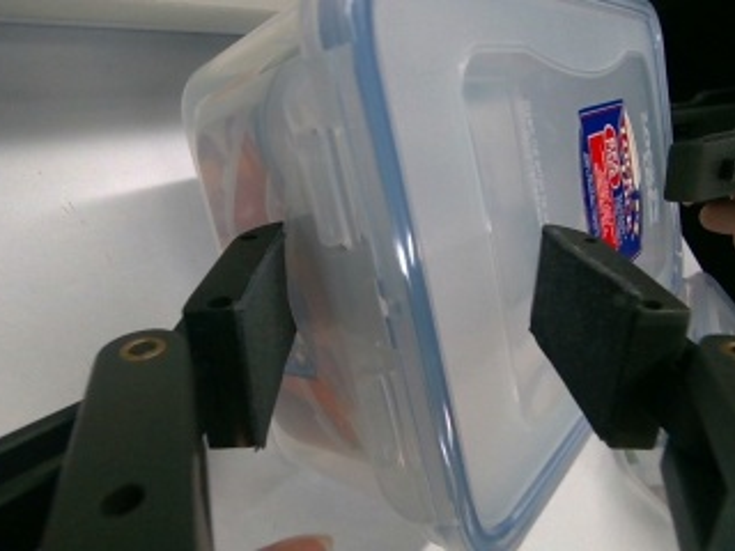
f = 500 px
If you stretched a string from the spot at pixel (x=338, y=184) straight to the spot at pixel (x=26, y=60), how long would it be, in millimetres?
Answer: 111
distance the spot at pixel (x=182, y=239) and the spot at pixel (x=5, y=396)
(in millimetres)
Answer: 60
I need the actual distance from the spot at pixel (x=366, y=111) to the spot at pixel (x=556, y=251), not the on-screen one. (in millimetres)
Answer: 46
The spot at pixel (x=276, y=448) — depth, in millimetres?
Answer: 144
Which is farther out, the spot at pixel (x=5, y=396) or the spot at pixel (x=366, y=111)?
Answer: spot at pixel (x=5, y=396)
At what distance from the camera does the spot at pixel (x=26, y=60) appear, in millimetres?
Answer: 143
